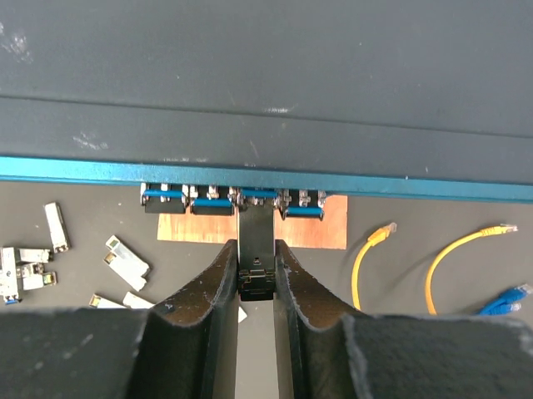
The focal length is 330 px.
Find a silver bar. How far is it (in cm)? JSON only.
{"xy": [58, 233], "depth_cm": 35.9}
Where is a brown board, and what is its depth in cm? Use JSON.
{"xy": [304, 233], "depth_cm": 38.9}
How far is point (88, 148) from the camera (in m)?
0.087
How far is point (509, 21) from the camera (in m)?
0.108
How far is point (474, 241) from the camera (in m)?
0.421
